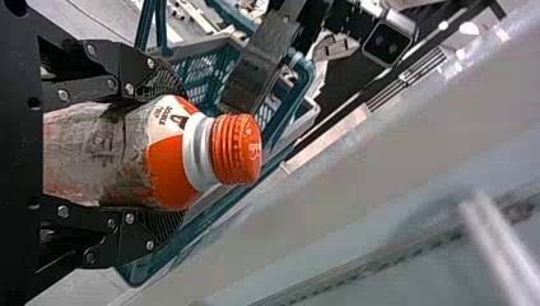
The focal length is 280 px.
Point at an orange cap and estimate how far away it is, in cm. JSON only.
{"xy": [237, 144], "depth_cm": 13.1}
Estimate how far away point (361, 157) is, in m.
0.18
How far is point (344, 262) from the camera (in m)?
0.22
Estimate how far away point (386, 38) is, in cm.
29.5
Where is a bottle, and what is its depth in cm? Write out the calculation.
Position in the image: (142, 154)
Edge pixels: (152, 101), (152, 205)
Size in pixels = 205 − 101 = 104 px
True size ≈ 5.3 cm
Depth = focal length × true size / size in pixels = 280 × 5.3 / 104 = 14.3 cm
